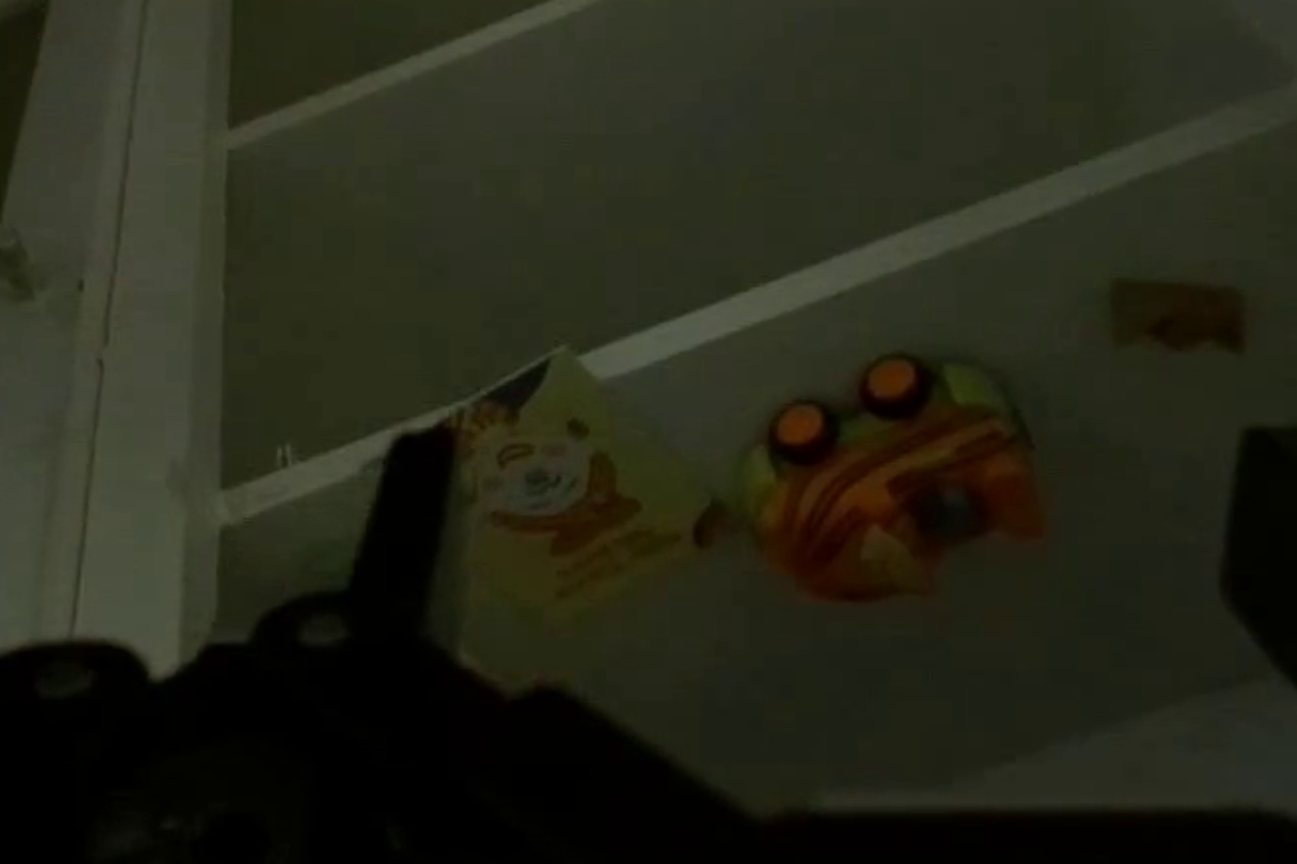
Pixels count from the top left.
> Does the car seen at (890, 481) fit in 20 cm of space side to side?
Yes.
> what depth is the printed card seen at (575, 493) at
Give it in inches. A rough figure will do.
24
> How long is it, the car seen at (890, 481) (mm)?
120
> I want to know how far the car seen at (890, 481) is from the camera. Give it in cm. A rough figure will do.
58
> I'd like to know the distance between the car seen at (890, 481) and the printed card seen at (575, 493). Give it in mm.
133
